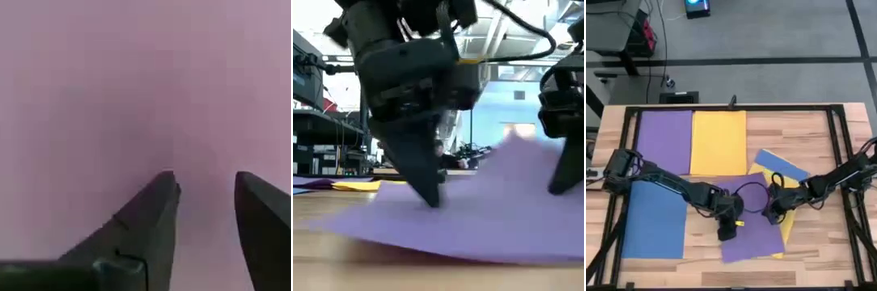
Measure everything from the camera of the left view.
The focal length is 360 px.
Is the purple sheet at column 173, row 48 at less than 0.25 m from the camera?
Yes
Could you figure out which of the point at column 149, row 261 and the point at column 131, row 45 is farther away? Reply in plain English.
It would be the point at column 131, row 45.
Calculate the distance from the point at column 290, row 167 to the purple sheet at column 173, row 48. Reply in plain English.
Just about 0.055 m.
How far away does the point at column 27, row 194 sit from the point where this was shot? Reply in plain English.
It's 0.108 m away.
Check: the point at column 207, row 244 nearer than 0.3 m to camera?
Yes
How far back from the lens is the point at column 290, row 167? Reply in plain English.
I'd say 0.116 m.
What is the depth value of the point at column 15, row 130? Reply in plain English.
Depth: 0.106 m.
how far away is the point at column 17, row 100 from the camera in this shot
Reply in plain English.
0.106 m or so.
